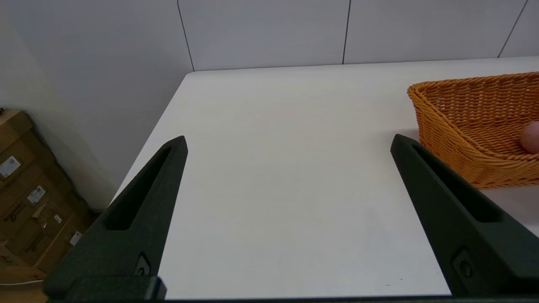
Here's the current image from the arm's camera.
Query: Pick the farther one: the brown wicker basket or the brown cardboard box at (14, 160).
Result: Seen from the camera, of the brown wicker basket and the brown cardboard box at (14, 160) the further one is the brown cardboard box.
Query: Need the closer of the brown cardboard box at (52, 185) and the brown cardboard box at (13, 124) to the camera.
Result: Comparing the brown cardboard box at (52, 185) with the brown cardboard box at (13, 124), the nearer to the camera is the brown cardboard box at (13, 124).
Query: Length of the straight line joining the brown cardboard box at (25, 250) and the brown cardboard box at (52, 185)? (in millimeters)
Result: A string stretched from the brown cardboard box at (25, 250) to the brown cardboard box at (52, 185) would measure 236mm.
